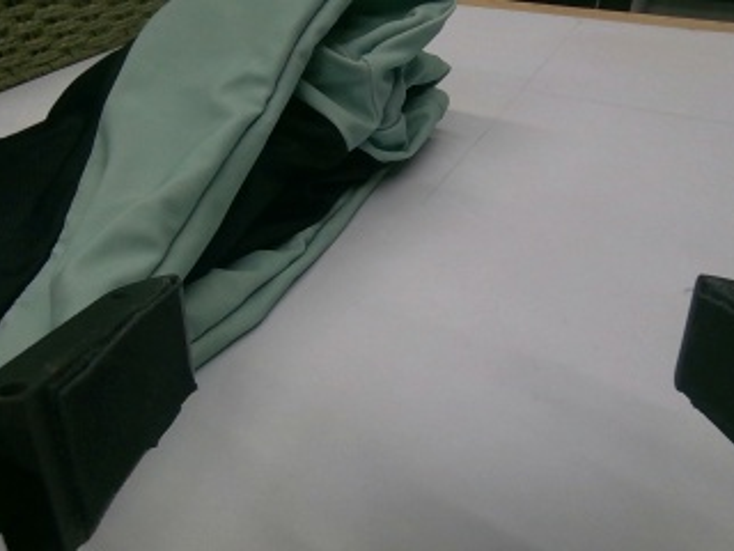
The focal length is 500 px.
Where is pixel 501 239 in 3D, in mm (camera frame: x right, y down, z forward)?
(55, -15, 202)

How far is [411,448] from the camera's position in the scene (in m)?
0.141

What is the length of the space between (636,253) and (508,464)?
10.5 cm

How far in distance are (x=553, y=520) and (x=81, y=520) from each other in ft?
0.356

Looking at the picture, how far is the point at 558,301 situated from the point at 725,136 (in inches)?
6.18

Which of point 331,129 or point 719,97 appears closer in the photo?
point 331,129

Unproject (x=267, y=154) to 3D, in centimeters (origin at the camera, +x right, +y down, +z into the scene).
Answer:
(-3.3, -4.1, 17.0)

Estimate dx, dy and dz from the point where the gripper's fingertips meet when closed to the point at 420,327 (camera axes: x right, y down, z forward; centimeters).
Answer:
(0.4, 1.1, 6.1)

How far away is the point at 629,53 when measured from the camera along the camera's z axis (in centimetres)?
32.8

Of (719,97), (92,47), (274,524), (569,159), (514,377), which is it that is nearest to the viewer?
(274,524)

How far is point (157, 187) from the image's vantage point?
0.142 m

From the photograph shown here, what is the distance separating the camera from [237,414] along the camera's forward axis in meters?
0.154

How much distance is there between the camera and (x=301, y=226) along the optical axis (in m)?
0.197

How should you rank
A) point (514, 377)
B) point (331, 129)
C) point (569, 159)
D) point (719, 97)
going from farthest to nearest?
point (719, 97) → point (569, 159) → point (331, 129) → point (514, 377)

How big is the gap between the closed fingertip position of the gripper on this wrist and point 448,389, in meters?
0.052

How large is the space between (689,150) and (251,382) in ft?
0.763

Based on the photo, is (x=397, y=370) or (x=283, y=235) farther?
(x=283, y=235)

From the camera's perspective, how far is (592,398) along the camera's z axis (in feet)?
0.485

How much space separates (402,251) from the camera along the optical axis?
0.201 meters

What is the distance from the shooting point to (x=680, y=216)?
203mm

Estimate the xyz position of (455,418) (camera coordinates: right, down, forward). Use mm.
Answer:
(26, 43, 147)

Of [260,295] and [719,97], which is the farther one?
[719,97]

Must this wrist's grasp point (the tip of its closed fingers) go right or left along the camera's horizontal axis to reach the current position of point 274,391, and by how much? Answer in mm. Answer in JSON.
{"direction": "left", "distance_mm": 44}

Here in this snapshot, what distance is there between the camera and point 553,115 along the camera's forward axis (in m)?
0.273

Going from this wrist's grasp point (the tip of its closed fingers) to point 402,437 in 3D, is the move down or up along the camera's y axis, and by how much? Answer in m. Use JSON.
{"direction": "down", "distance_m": 0.040}

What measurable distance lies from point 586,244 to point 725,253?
0.173 ft

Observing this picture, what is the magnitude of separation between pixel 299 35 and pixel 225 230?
0.225ft
